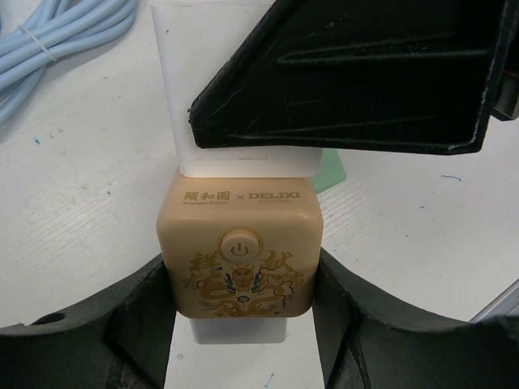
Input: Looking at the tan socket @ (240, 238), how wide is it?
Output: roughly 54 mm
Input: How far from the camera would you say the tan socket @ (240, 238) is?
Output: roughly 103 mm
